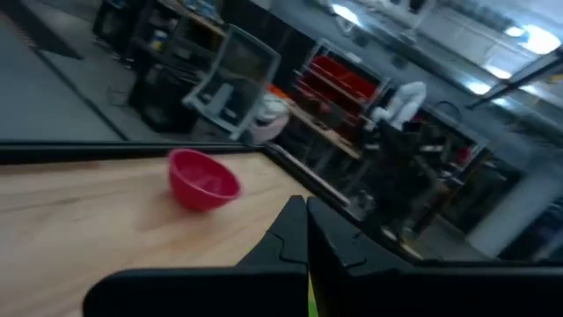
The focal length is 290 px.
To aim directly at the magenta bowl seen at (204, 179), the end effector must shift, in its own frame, down.
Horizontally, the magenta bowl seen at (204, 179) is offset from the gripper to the left.
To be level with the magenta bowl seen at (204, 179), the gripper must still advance 32.2 cm.
